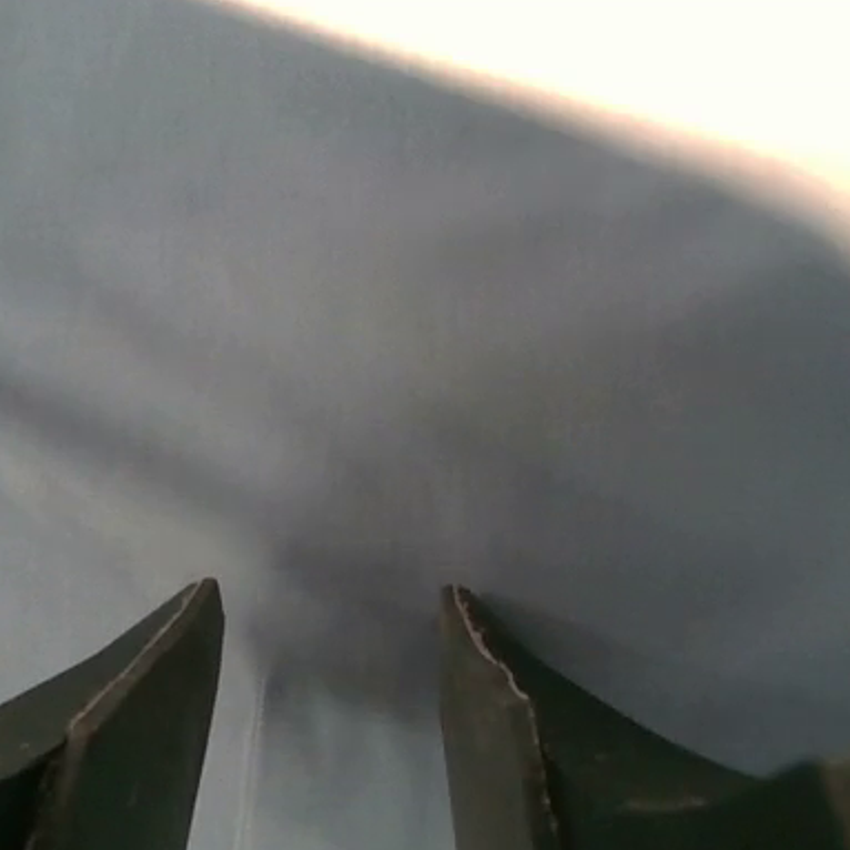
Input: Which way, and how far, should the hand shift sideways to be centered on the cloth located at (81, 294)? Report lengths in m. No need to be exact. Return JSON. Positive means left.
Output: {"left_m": 0.06}
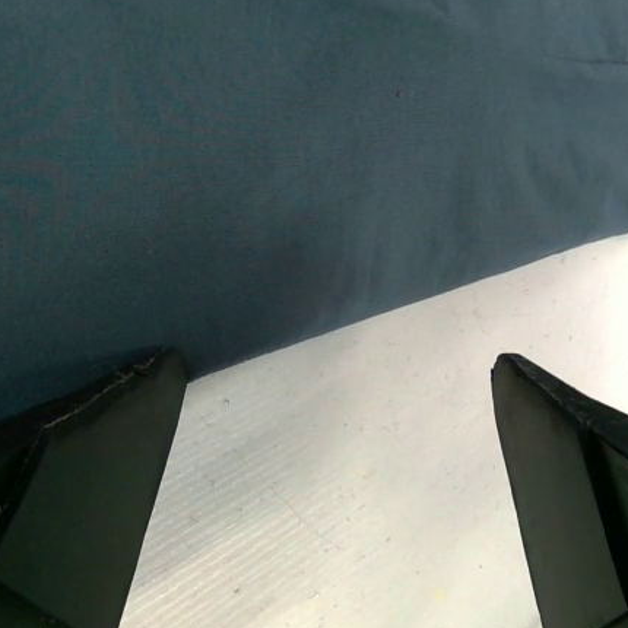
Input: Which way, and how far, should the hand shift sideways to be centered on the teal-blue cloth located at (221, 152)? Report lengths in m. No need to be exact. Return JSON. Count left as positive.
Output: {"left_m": 0.03}
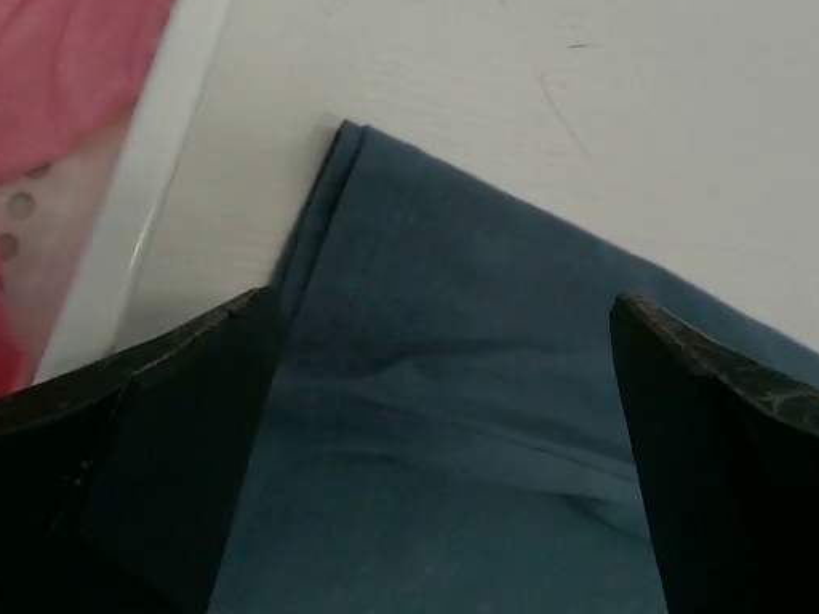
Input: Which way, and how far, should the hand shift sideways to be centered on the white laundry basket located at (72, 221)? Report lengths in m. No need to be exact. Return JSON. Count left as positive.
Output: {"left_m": 0.11}
